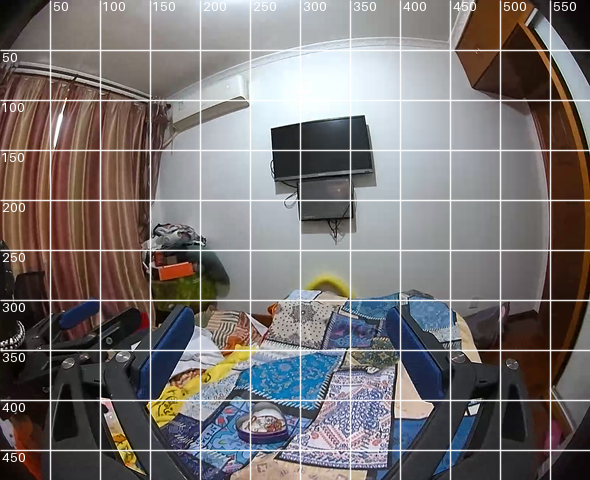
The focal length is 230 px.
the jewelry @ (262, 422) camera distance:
0.34 m
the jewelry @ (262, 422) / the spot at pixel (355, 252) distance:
1.43 m
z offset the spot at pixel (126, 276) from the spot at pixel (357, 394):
1.19 m
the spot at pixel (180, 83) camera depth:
1.78 m
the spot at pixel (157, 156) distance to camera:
2.03 m
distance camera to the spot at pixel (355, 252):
1.63 m
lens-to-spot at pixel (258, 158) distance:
1.78 m
